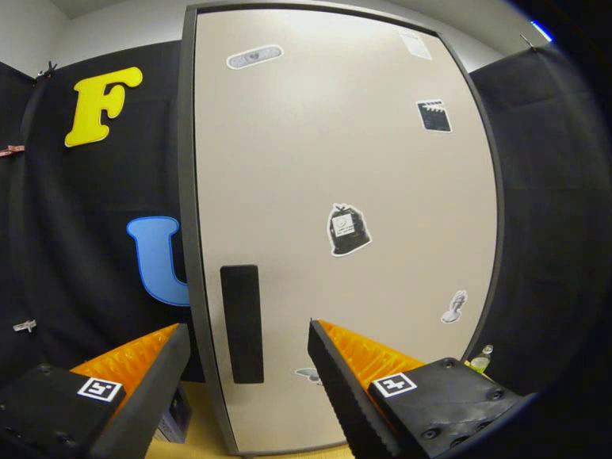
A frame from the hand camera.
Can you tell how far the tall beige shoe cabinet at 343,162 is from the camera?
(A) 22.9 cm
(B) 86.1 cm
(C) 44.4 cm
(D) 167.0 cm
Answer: A
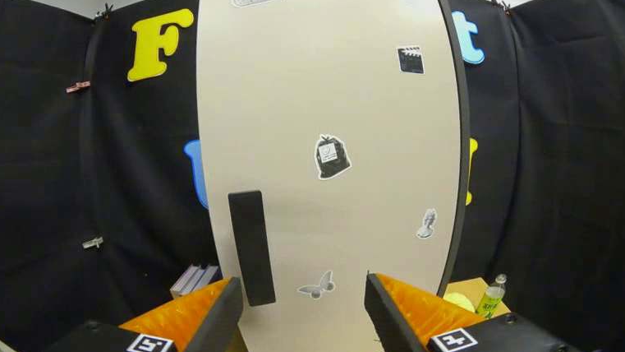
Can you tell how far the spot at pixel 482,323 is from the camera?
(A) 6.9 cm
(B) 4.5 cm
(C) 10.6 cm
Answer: A
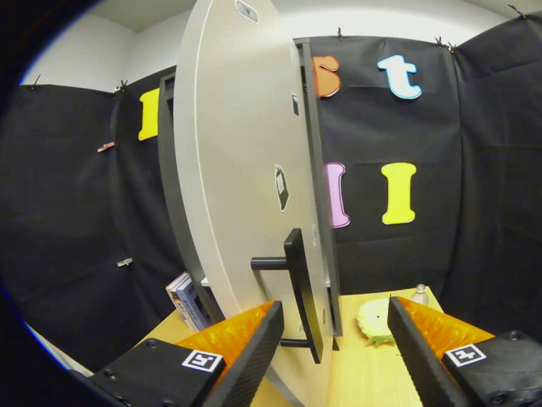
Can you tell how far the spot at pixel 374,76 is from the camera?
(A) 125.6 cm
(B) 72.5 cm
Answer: B
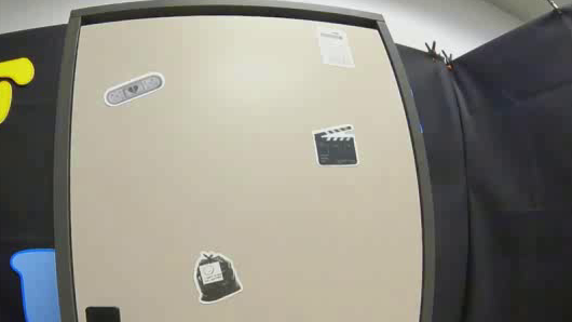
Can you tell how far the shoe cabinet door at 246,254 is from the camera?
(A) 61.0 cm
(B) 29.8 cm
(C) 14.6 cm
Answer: B
